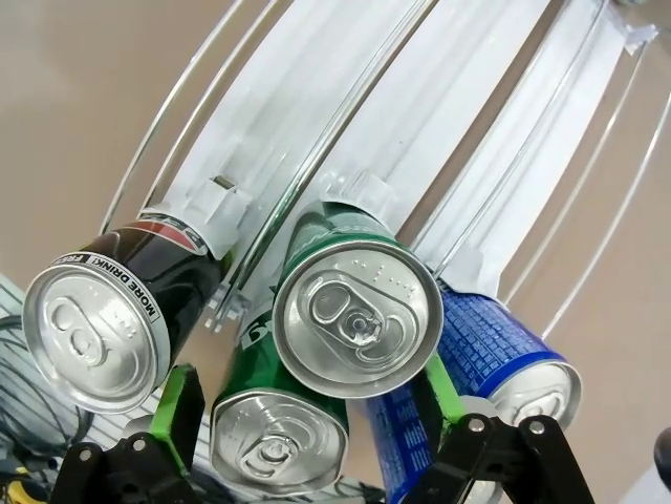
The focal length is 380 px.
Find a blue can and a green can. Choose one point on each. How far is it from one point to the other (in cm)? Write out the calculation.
Blue can: at (495, 359), depth ≈ 13.4 cm
Green can: at (278, 435), depth ≈ 11.8 cm
Gap across the image ≈ 8.2 cm
Depth gap = 13.4 - 11.8 = 1.6 cm
Distance = √(gap across the image² + depth gap²) = √(8.2² + 1.6²) = 8.4 cm
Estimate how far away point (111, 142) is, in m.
0.220
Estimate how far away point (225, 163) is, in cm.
22.2
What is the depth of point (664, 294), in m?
0.287
